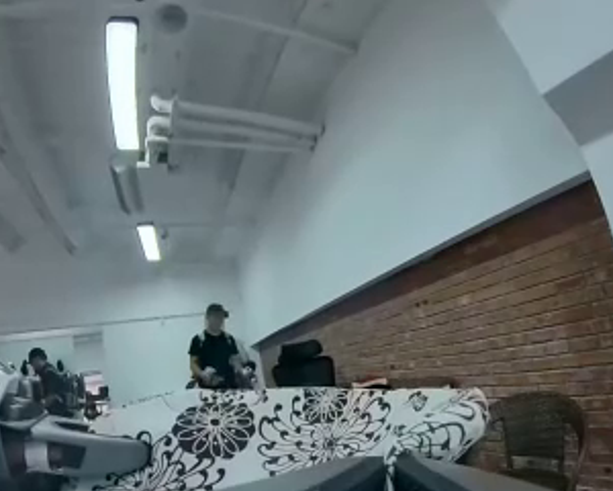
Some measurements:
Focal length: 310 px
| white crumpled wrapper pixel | not in frame |
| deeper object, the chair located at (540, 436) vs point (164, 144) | point (164, 144) |
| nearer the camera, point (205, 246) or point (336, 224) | point (336, 224) |
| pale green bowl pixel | pale green bowl not found |
